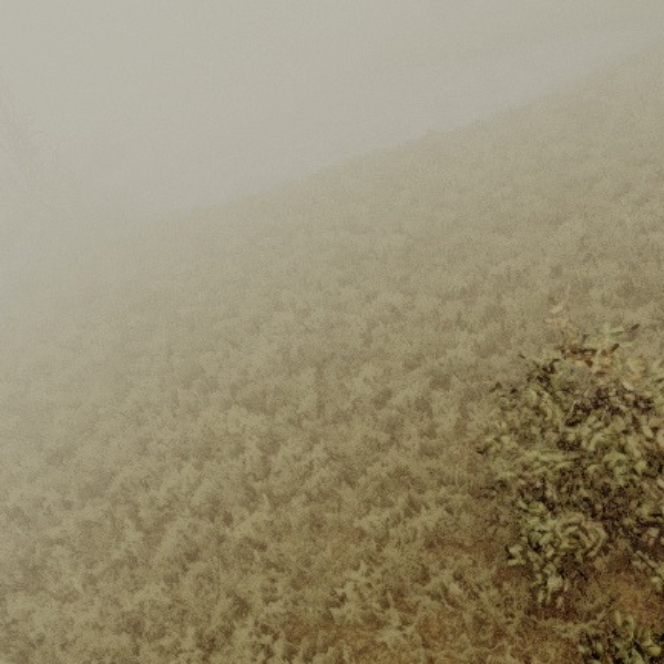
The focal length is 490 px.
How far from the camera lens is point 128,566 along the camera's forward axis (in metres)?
7.06

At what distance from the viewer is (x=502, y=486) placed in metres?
4.61

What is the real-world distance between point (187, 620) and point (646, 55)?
23.7m

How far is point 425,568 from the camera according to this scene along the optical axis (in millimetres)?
5531

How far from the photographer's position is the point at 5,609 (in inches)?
277

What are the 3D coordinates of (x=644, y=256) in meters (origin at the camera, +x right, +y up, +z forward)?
(5.62, 1.32, 8.68)

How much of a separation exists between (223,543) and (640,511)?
509 cm

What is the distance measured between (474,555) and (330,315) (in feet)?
19.9

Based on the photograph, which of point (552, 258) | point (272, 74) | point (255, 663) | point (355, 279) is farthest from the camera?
point (272, 74)

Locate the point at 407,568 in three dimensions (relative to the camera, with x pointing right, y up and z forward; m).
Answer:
(0.85, -2.65, 5.26)

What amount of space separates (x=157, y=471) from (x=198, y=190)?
64.7 feet

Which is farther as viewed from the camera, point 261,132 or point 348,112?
point 261,132

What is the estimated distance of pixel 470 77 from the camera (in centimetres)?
2630

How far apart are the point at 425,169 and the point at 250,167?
1268cm

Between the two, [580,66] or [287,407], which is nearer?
[287,407]

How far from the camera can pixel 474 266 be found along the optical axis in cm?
984

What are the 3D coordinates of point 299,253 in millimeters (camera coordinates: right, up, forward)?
(-856, 2100, 13784)

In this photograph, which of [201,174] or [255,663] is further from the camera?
[201,174]

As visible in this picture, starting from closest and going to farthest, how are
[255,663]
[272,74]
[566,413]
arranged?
[566,413]
[255,663]
[272,74]

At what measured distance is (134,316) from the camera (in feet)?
43.2
